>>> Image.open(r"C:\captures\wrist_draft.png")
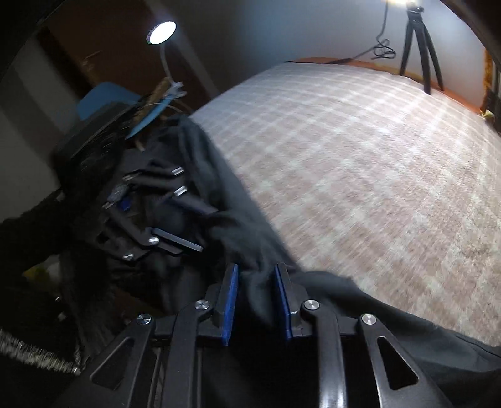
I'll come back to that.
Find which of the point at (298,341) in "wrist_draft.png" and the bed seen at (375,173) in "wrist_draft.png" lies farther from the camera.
The bed seen at (375,173) in "wrist_draft.png" is farther.
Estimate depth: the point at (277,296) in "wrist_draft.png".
Around 9 cm.
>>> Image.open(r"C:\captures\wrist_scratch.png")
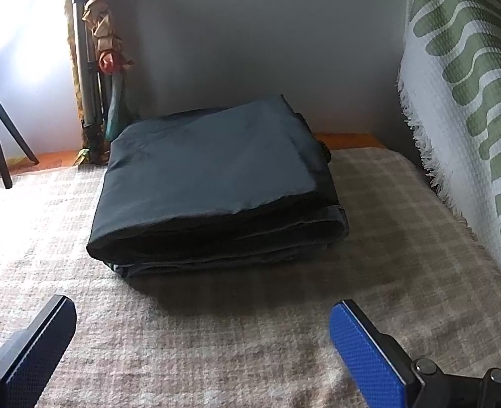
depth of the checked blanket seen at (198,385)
Approximately 19 cm.
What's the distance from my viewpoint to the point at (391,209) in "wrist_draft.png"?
That's 13 cm.
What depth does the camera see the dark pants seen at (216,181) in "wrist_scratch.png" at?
Estimated at 27 cm.
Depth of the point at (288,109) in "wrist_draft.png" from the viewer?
It's about 25 cm away.
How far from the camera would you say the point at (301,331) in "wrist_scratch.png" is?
About 23 cm.
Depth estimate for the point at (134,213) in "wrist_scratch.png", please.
Looks like 24 cm.
